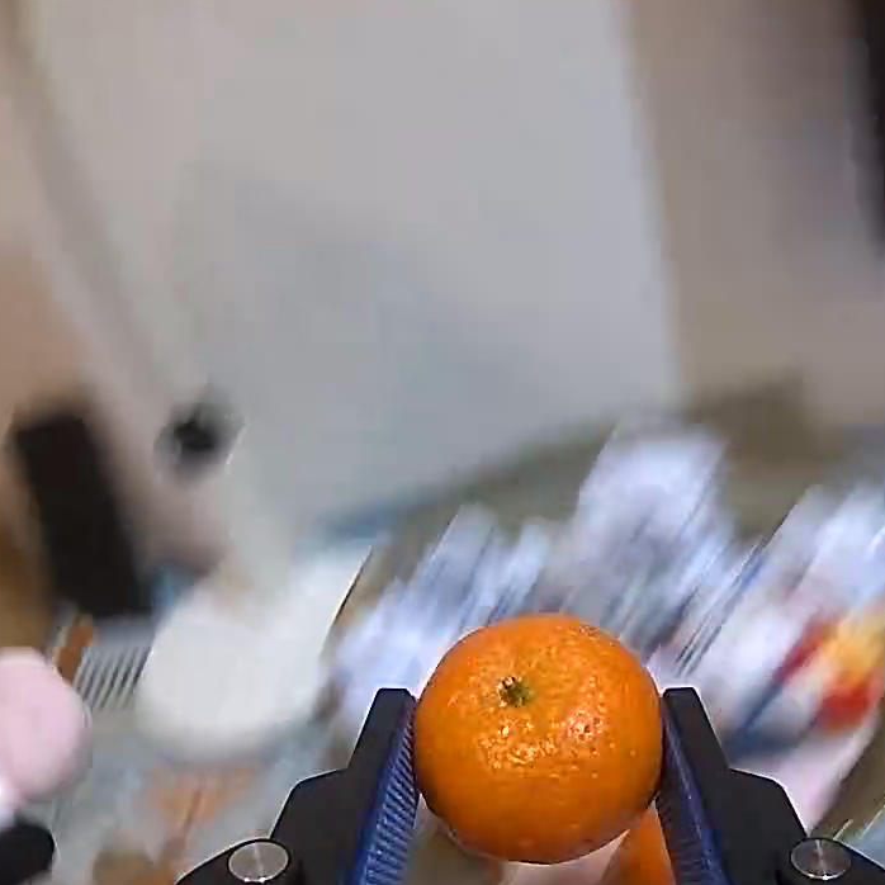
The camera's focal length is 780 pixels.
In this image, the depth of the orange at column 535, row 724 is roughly 0.10 metres.
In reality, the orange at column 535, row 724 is 0.03 metres wide.
